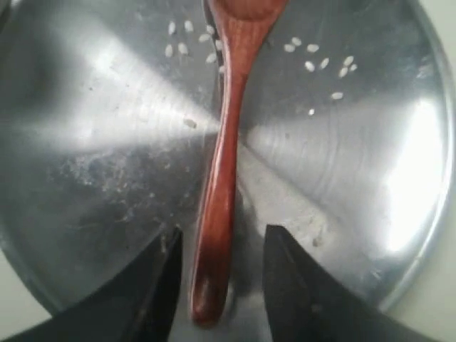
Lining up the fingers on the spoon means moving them 8 mm right and 73 mm up.
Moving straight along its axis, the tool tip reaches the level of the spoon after 46 mm.
